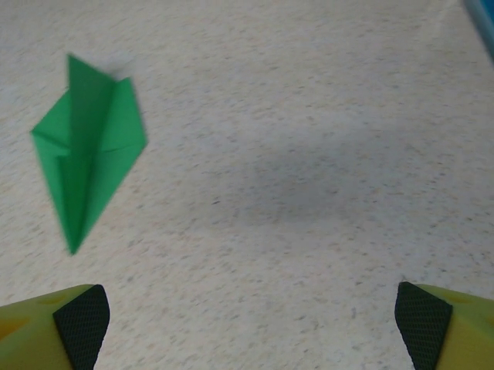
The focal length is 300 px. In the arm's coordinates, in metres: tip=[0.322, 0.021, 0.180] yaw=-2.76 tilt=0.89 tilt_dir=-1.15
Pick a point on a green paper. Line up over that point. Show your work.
Green paper: at (89, 139)
Where the gripper would land: (263, 316)
Offset right in the image ≈ -0.172 m
Offset up in the image ≈ 0.168 m
Image right, in the arm's axes = (cos(yaw), sin(yaw)) = (cos(-2.76), sin(-2.76)) = (-0.928, -0.372)
Image up, in the arm's axes = (-sin(yaw), cos(yaw)) = (0.372, -0.928)
Move = offset right * image right + offset up * image up = -0.172 * (-0.928, -0.372) + 0.168 * (0.372, -0.928) = (0.222, -0.092) m
New position = tip + move = (0.322, 0.021) + (0.222, -0.092) = (0.544, -0.071) m
Distance to move = sqrt(0.222^2 + (-0.092)^2) = 0.240 m
Lined up before the move (within 0.02 m)? 0.240 >= 0.02, so no
